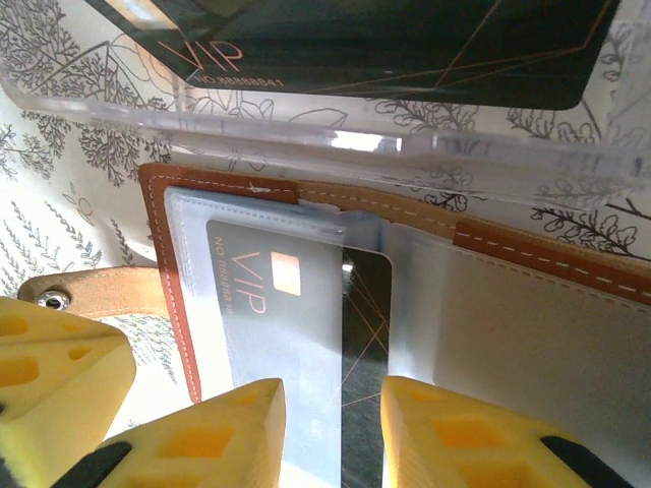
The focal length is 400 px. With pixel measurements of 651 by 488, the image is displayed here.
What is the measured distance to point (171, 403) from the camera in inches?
7.44

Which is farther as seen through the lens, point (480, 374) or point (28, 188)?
point (28, 188)

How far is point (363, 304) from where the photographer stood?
0.310ft

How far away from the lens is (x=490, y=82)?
7.3 centimetres

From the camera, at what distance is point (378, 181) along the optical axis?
0.311ft

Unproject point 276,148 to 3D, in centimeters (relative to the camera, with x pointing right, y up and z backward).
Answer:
(-1.4, 2.5, -10.4)

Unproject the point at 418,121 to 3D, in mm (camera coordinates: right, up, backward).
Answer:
(19, 26, -85)

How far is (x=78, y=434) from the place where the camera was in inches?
3.66

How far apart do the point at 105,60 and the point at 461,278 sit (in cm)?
12.1

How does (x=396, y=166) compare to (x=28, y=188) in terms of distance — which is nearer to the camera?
(x=396, y=166)

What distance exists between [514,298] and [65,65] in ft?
0.498

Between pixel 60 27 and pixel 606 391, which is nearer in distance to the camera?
pixel 606 391

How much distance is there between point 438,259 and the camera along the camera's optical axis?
8.5 cm

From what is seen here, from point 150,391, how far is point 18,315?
0.343ft

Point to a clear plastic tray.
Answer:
[336, 137]

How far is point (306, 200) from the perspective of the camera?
10.4cm

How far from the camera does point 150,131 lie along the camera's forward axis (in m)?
0.124

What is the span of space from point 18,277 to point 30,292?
96 mm

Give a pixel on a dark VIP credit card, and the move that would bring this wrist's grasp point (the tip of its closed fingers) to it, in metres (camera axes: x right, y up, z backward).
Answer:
(290, 305), offset (-0.011, 0.019, -0.013)
